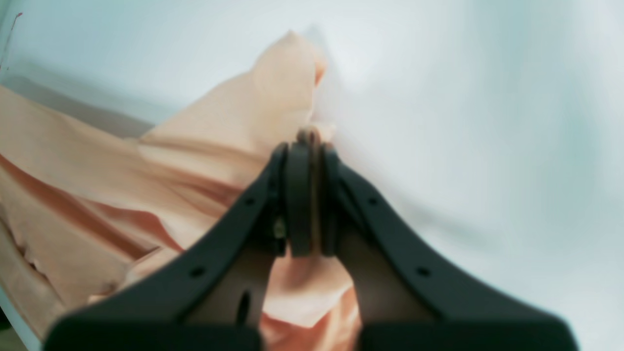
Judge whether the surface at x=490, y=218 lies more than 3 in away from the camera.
yes
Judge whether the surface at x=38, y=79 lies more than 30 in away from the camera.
no
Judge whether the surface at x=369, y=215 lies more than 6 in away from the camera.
no
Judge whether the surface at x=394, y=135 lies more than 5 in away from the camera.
yes
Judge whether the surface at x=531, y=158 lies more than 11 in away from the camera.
no
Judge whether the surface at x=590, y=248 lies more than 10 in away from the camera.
no
